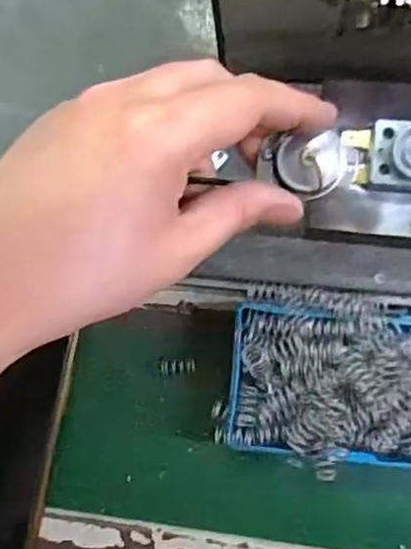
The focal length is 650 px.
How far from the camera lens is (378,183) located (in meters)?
0.28

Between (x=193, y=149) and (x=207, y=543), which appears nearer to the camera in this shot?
(x=193, y=149)

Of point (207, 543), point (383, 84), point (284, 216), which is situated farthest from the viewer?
point (207, 543)

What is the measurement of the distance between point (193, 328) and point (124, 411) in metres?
0.06

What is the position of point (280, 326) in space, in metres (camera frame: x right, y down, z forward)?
(0.034, 0.025, 0.306)

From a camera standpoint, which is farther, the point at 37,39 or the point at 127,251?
the point at 37,39

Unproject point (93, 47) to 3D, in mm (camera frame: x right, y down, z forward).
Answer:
(-57, -113, 329)

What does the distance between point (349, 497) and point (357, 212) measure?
0.15 metres

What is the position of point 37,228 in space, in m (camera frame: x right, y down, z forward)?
(-0.053, -0.014, 0.197)

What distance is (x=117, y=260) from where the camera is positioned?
0.689 ft

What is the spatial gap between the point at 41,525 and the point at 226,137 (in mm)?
230

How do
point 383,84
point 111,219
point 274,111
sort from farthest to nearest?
point 383,84 > point 274,111 > point 111,219

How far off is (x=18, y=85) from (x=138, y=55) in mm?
63

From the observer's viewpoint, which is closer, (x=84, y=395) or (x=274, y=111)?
(x=274, y=111)

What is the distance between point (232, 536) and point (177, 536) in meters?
0.03

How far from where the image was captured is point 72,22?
0.33m

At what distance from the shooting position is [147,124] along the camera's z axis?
0.20 meters

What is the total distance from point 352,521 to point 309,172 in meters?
0.18

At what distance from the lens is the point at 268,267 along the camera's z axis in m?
0.31

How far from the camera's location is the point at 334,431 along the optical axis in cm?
29.7

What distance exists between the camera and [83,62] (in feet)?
1.08

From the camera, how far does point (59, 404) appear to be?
0.33 meters

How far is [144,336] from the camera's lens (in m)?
0.34
